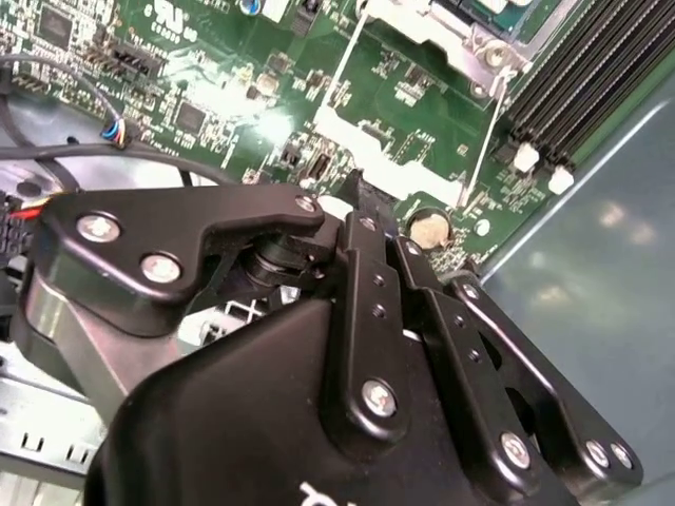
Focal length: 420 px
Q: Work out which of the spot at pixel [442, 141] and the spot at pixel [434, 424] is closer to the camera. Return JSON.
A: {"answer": "spot at pixel [434, 424]"}
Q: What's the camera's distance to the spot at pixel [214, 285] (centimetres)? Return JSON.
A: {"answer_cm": 10}
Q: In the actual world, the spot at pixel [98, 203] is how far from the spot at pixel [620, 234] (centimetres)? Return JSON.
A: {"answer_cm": 19}
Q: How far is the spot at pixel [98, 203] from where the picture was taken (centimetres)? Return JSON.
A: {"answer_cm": 8}
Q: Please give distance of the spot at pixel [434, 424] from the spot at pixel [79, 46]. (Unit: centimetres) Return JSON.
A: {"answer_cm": 19}
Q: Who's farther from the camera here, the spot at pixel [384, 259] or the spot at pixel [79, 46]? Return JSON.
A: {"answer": "spot at pixel [79, 46]"}
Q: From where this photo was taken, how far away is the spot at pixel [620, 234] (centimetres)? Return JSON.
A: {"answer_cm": 17}
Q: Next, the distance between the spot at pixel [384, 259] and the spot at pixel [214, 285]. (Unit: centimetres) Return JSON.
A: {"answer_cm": 5}
